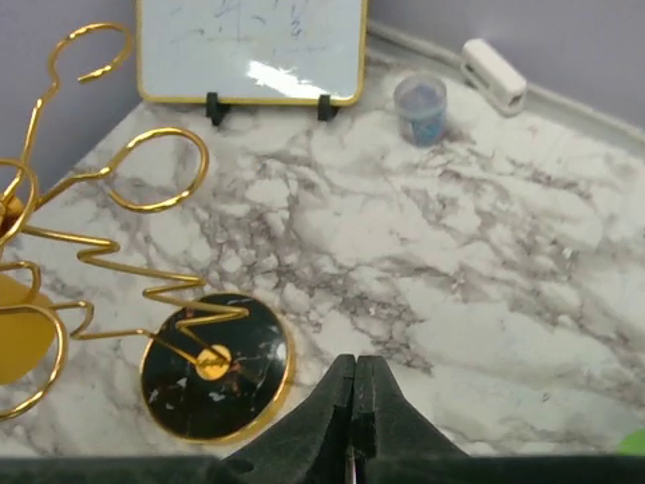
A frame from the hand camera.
> the small bluish cup how wide
To fit around the small bluish cup, the fingers should spread 5.4 cm.
> How far do you reckon the small bluish cup at pixel <420, 95> is from the whiteboard at pixel <248, 38>?
Measured point to point, the small bluish cup at pixel <420, 95> and the whiteboard at pixel <248, 38> are 23.3 cm apart.
> Work out how long the small bluish cup is.
Lengthwise, the small bluish cup comes in at around 7.7 cm.
> At what distance from the camera does the small bluish cup appear?
The scene depth at the small bluish cup is 57.4 cm.
